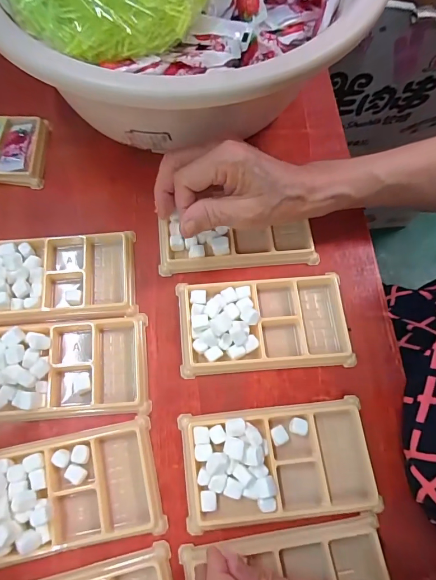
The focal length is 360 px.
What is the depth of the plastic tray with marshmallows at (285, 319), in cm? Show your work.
Endpoints: (180, 334), (346, 321)
True size ≈ 13.5 cm
Size in the image = √((346 - 180)² + (334 - 321)²) = 167 px
Depth = focal length · true size / size in the image = 360 · 13.5 / 167 = 29.1 cm
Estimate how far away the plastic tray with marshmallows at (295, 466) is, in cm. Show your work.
Endpoints: (185, 476), (369, 454)
True size ≈ 13.2 cm
Size in the image = √((369 - 185)² + (476 - 454)²) = 185 px
Depth = focal length · true size / size in the image = 360 · 13.2 / 185 = 25.7 cm
